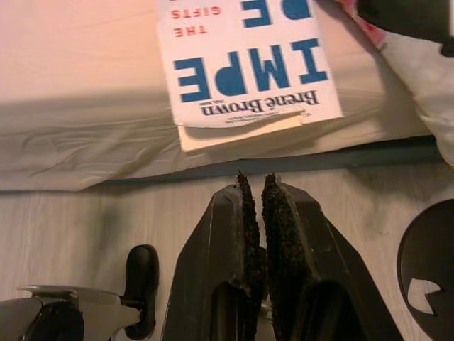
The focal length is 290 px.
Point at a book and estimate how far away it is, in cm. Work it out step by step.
Pixel: (245, 60)
Edge pixels: (163, 64), (326, 60)
Span in the image = sqrt((326 - 163)^2 + (64 - 60)^2) = 163 px
True span: about 15.2 cm
Distance from the camera = focal length * true span / span in the image = 290 * 15.2 / 163 = 27.0 cm
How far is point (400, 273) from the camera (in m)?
0.644
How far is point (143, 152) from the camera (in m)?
0.409
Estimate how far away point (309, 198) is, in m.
0.082
